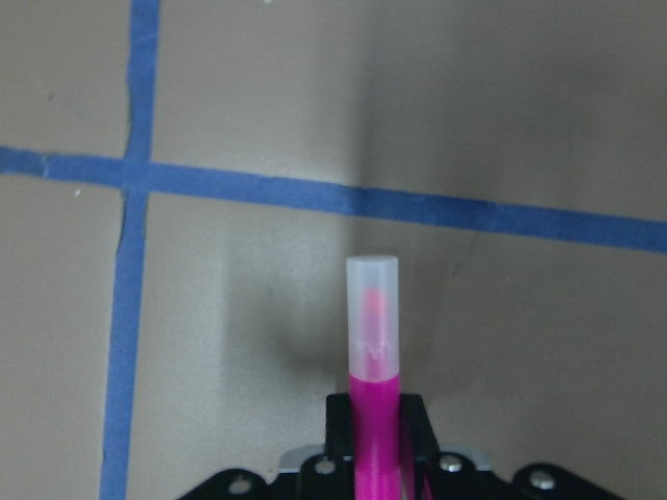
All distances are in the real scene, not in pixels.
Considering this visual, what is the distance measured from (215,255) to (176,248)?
14mm

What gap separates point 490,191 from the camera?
167mm

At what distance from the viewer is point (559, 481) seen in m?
0.103

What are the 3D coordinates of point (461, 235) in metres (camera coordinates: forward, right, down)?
(0.169, 0.044, -0.006)

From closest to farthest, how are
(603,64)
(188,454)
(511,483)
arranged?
(511,483) < (603,64) < (188,454)

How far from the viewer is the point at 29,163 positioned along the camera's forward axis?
17.6cm

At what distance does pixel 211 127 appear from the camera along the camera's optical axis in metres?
0.170

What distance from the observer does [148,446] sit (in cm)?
18.3

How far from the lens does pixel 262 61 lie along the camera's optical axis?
6.59 inches

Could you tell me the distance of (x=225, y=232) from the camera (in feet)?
0.570

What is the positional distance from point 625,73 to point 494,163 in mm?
52

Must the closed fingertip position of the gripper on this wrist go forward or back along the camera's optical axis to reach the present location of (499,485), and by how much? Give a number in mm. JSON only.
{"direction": "back", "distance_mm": 57}

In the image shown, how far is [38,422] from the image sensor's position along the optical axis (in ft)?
0.606

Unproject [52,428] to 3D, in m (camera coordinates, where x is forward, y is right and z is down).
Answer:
(0.184, -0.109, 0.068)

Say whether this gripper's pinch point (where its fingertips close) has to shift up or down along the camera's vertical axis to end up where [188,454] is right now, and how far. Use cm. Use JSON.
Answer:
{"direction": "down", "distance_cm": 1.9}

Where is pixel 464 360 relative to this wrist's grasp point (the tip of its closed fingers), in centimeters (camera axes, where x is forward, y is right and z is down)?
(1.3, 3.3, -1.8)

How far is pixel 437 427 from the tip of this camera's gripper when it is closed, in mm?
30

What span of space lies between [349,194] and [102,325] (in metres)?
0.103

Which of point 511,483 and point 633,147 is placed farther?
point 633,147

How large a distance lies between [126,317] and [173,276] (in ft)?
0.078

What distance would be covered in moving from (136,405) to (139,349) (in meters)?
0.022

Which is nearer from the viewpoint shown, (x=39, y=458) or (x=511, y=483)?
(x=511, y=483)

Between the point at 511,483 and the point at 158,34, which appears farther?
the point at 158,34

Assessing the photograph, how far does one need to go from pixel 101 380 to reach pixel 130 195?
7.1 cm

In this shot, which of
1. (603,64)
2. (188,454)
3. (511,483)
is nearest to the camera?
(511,483)

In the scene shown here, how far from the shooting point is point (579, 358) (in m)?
0.171

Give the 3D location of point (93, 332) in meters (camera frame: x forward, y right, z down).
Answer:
(0.180, -0.090, 0.030)
